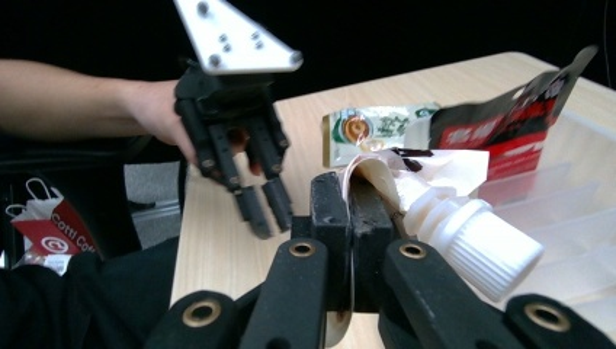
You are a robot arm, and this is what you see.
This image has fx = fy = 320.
Does the red-and-white paper bag located at <51, 234> appear closer to the camera than the spot at <522, 122> in this picture?
no
I want the depth gap: how far behind the spot at <406, 265> is the spot at <583, 236>?
approximately 7.7 in
Need to know the nearer one: the spot at <19, 106> or the spot at <54, 198>.
the spot at <19, 106>
please estimate depth for the spot at <554, 105>
approximately 8.9 in
How far away from the viewer does the spot at <342, 247> sit?
approximately 3.0 in
Taking depth into account, what's the distance between the red-and-white paper bag located at <51, 234> and the spot at <583, 236>?
approximately 51.5 in
